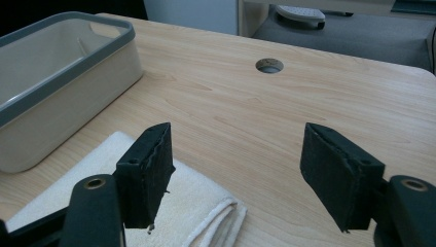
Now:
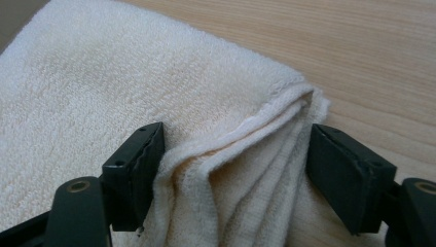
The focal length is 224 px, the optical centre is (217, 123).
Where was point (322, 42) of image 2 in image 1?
[248, 171]
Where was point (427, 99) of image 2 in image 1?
[290, 208]
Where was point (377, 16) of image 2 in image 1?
[275, 161]
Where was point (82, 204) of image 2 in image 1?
on the gripper
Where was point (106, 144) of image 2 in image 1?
hidden
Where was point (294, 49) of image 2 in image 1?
[234, 173]
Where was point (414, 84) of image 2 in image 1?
[287, 200]
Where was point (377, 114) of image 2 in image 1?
[270, 214]
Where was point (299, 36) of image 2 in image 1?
[238, 165]
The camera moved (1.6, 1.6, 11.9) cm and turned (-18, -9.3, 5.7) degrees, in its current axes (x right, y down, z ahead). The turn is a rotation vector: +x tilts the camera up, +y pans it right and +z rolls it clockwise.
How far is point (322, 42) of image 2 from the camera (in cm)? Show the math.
Same point in image 1: (248, 171)
Lens distortion: small
Corrected for the turn = (248, 171) rotated by (18, 9.3, -5.7) degrees = (287, 95)
Shift in y = 95 − 42 = 53 px
Pixels from centre = 95 − 123 = -28 px
Depth = (focal length × move down − pixels from centre × move ahead) / shift = (224 × 1.6 − (-28) × 11.9) / 53 = (358.4 − (-333.2)) / 53 = 691.6 / 53 = 13.0 cm
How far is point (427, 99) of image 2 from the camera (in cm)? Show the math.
Same point in image 1: (290, 208)
Lens distortion: small
Corrected for the turn = (290, 208) rotated by (18, 9.3, -5.7) degrees = (332, 128)
Shift in x = 332 − 427 = -95 px
Pixels from centre = 332 − 217 = 115 px
Depth = (focal length × move right − pixels from centre × move ahead) / shift = (224 × 1.6 − 115 × 11.9) / (-95) = (358.4 − 1368.5) / (-95) = -1010.1 / (-95) = 10.6 cm
